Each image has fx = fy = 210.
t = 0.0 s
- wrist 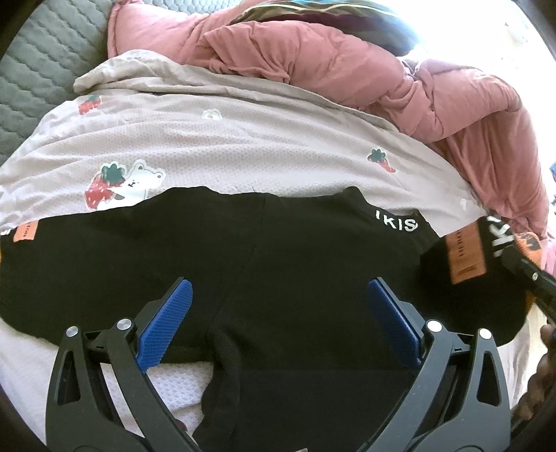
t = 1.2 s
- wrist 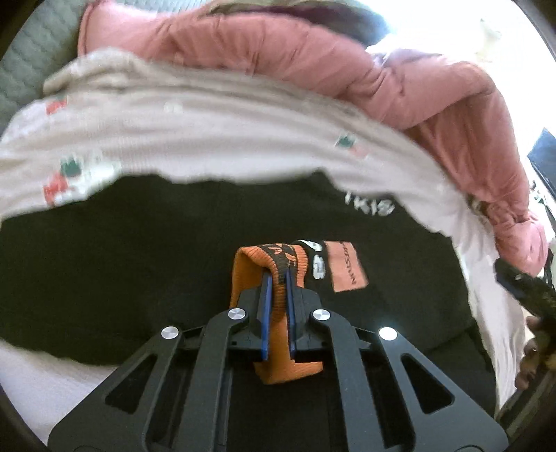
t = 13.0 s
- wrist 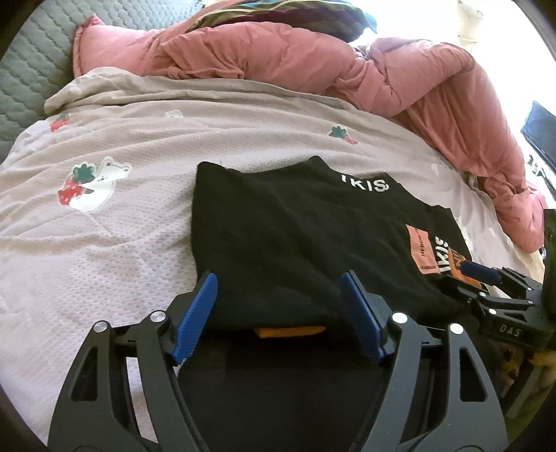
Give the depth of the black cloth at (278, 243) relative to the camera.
0.161 metres
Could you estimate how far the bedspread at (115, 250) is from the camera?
0.136 metres
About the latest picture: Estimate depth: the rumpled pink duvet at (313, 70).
0.386 metres
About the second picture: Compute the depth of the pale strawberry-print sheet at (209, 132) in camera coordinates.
0.247 metres
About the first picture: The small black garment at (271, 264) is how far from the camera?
0.181 metres
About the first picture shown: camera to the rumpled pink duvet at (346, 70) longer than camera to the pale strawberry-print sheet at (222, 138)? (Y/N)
Y
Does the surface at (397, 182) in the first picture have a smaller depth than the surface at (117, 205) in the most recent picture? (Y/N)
N
